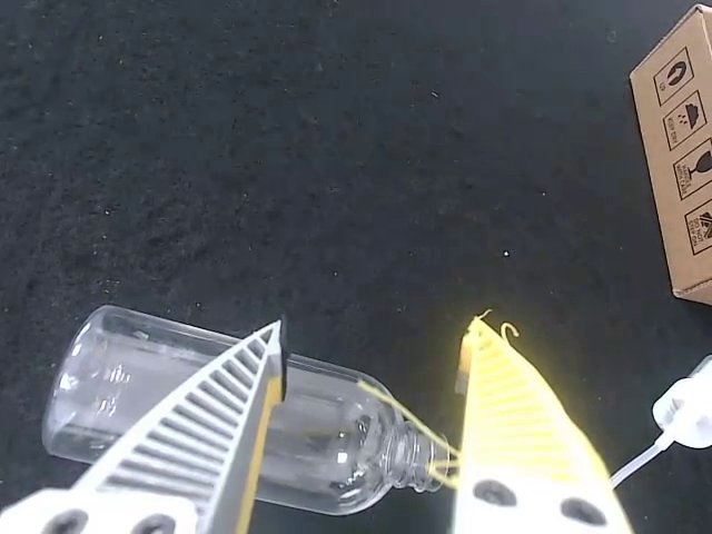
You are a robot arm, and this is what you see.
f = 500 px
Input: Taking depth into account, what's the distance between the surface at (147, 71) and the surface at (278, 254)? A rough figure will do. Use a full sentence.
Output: The straight-line distance between the surface at (147, 71) and the surface at (278, 254) is 11 cm.
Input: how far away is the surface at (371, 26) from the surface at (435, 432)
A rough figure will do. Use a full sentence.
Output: The direct distance between the surface at (435, 432) and the surface at (371, 26) works out to 22 cm.
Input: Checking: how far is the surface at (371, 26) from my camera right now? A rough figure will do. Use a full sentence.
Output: The distance from the camera to the surface at (371, 26) comes out to 28 cm.
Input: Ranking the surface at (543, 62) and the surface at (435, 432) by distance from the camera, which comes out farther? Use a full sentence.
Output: Of the surface at (543, 62) and the surface at (435, 432), the one sitting further away is the surface at (543, 62).
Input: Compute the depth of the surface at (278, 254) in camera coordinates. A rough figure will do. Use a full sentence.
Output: Measured from the camera, the surface at (278, 254) is 20 cm away.
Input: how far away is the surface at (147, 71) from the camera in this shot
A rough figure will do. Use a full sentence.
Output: Looking through the camera, the surface at (147, 71) is about 23 cm away.
